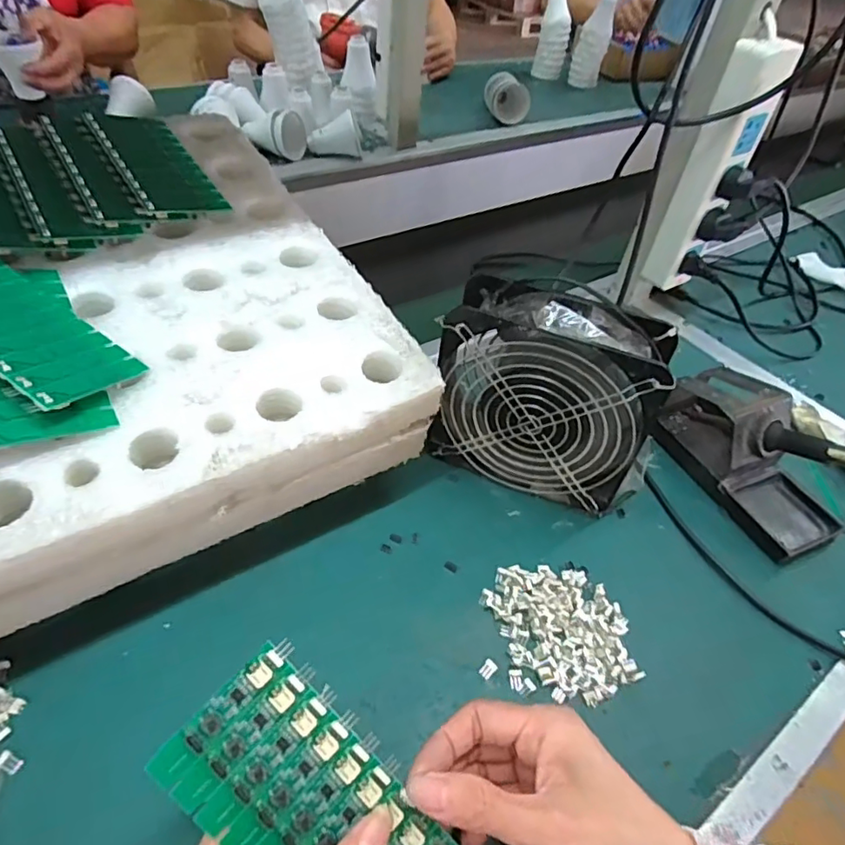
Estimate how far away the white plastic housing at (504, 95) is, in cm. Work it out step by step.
Edges: (506, 71), (506, 126)
True size ≈ 10.4 cm
Size in pixels = 126 - 71 = 55 px
Focal length ≈ 560 px
Depth = focal length · true size / size in pixels = 560 · 10.4 / 55 = 105.9 cm
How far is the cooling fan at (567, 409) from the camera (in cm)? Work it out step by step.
Edges: (442, 321), (672, 390)
True size ≈ 17.5 cm
Size in pixels = √((672 - 442)² + (390 - 321)²) = 240 px
Depth = focal length · true size / size in pixels = 560 · 17.5 / 240 = 40.8 cm
